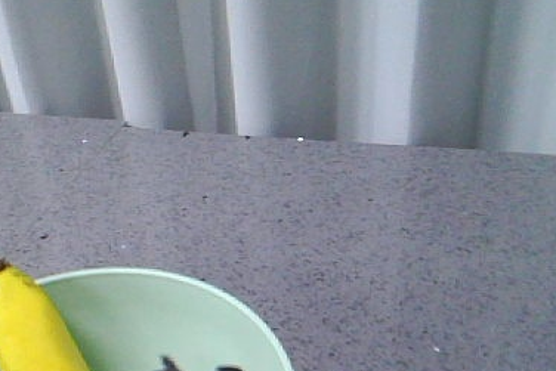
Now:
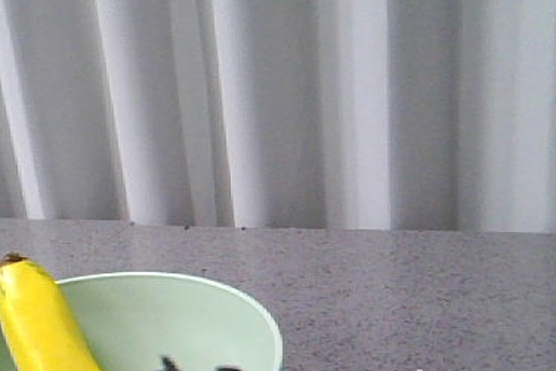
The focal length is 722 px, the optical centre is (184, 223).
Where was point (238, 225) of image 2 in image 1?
[242, 132]
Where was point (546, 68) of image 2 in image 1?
out of view
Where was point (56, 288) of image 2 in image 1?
[45, 295]
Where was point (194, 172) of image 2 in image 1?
[193, 72]
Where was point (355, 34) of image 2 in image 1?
out of view
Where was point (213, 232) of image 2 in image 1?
[214, 142]
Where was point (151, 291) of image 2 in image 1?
[150, 290]
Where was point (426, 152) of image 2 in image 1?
[455, 62]
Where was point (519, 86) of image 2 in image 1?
out of view
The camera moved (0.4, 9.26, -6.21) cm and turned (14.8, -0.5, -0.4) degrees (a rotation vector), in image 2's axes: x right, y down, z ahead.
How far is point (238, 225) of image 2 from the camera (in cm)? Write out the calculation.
Match in image 1: (242, 132)
Lens distortion: small
Corrected for the turn = (242, 132) rotated by (-14.8, 0.5, 0.4) degrees = (248, 320)
Shift in y = 320 - 225 = 95 px
Pixels from centre = 320 - 223 = 97 px
Depth = (focal length · move down - pixels from centre · move ahead) / shift = (722 · 9.26 - 97 · (-6.21)) / 95 = (6685.72 - (-602.37)) / 95 = 7288.09 / 95 = 76.7 cm
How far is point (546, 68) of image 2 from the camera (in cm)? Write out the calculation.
Match in image 1: out of view, so can't triangulate
Estimated depth ≈ 61.4 cm
